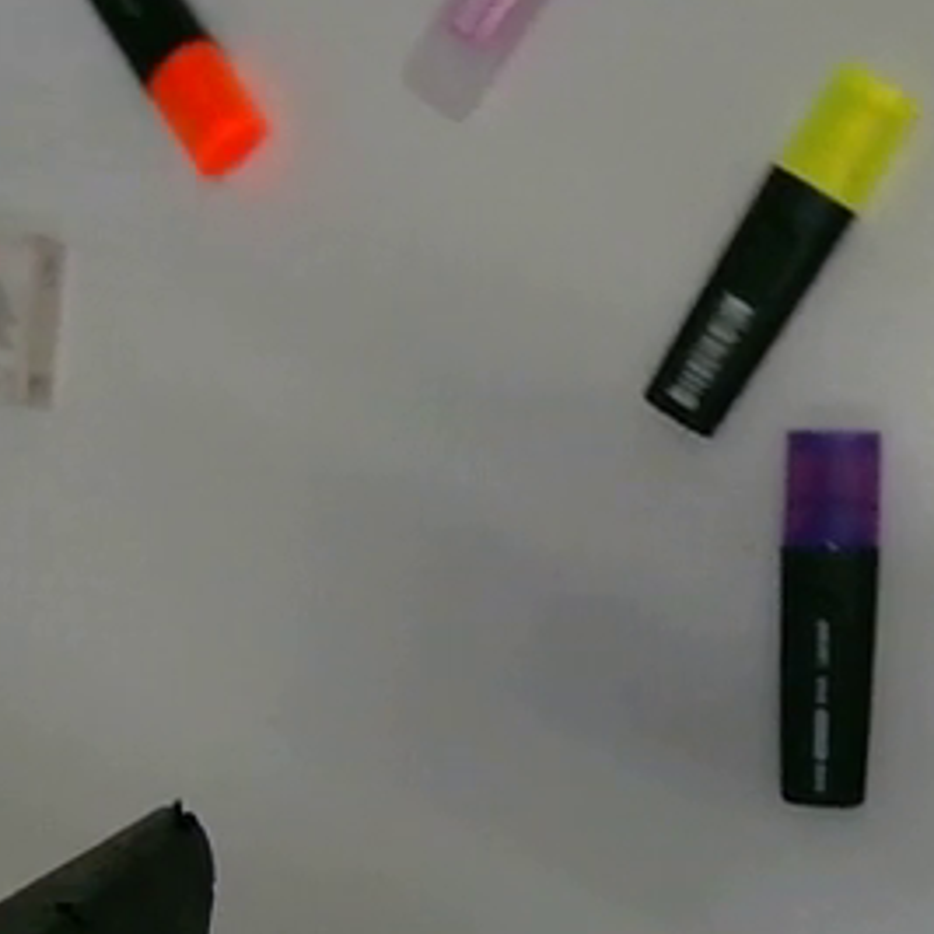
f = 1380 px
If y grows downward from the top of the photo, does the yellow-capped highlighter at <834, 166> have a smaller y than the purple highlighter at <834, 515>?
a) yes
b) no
a)
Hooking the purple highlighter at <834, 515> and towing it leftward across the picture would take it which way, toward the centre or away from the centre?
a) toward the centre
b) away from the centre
a)
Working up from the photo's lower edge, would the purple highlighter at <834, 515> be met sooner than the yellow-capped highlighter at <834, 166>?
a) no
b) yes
b)
